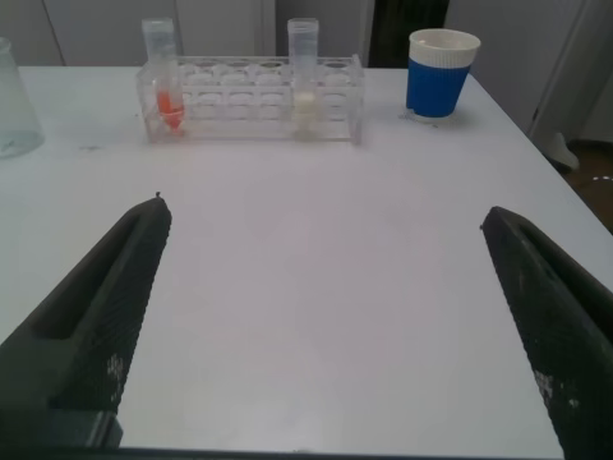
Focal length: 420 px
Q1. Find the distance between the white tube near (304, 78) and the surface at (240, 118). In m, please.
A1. about 0.080m

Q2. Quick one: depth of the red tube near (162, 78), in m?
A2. about 0.433m

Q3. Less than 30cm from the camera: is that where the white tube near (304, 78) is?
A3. nope

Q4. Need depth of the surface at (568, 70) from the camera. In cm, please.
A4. about 147.2cm

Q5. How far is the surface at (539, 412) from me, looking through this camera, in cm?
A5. about 23.7cm

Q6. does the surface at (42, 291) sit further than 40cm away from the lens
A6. nope

